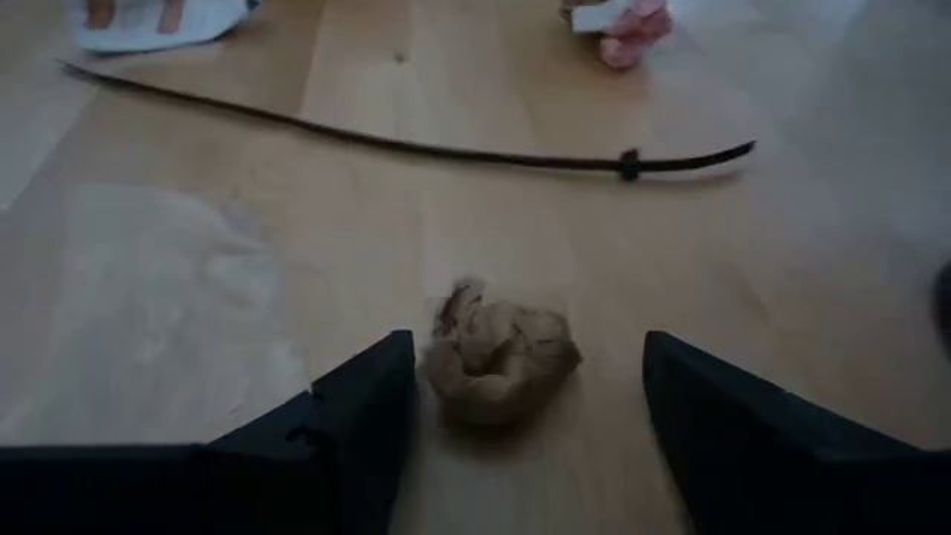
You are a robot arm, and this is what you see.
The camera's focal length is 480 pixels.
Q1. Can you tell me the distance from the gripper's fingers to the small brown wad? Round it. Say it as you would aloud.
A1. two centimetres

